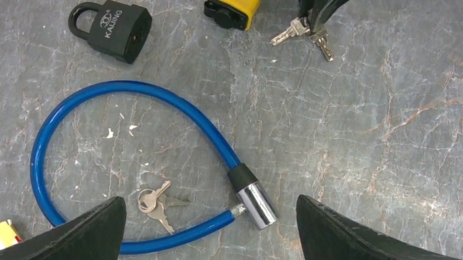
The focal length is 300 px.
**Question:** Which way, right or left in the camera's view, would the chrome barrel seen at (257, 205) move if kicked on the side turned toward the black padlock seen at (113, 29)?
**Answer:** Right

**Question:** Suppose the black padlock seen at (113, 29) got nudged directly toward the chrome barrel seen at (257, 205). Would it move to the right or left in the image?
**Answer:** Right

